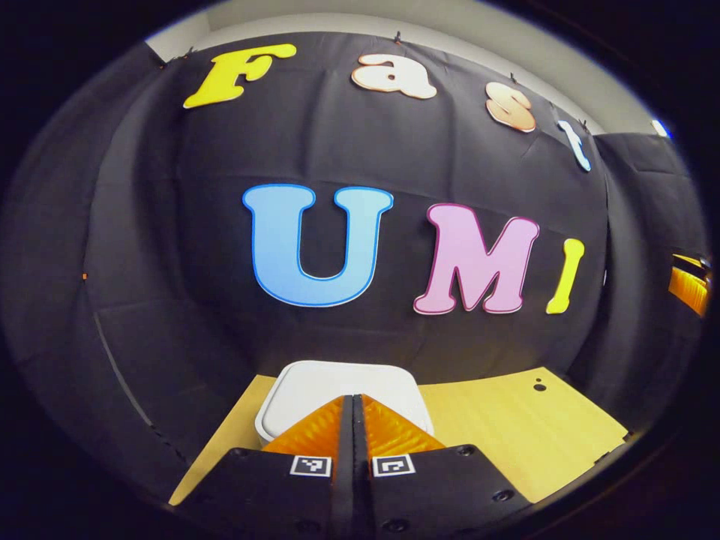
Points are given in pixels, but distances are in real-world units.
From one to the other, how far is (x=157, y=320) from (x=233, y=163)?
0.512 metres

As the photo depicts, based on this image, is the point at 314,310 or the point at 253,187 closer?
the point at 253,187

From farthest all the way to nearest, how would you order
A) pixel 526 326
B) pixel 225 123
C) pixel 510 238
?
pixel 526 326 > pixel 510 238 > pixel 225 123

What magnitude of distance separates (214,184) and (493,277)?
73.6 centimetres

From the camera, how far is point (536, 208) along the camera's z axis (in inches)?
21.15

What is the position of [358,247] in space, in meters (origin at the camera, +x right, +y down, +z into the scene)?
(-0.002, -0.057, 0.522)

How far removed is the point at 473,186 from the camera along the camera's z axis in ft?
1.665

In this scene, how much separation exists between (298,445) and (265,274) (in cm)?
48.7

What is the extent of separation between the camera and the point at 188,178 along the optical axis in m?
0.418

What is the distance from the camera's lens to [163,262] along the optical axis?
0.464 m

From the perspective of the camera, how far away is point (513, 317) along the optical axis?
629 mm

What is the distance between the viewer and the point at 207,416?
2.045 feet

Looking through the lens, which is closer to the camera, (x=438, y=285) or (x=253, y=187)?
(x=253, y=187)

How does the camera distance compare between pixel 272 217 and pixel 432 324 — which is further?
pixel 432 324

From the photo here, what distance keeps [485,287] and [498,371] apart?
0.435 meters

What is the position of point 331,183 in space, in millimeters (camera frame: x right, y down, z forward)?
(-59, -210, 480)

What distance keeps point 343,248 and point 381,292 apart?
151 millimetres

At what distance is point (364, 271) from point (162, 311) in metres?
0.570

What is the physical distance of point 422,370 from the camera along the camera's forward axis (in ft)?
2.201

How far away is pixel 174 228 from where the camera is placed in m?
0.448

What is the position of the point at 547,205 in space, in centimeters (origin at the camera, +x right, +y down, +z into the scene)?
(56.9, -22.5, 54.0)

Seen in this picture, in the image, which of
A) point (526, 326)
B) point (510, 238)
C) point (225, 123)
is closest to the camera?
point (225, 123)

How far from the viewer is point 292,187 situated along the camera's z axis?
466 mm
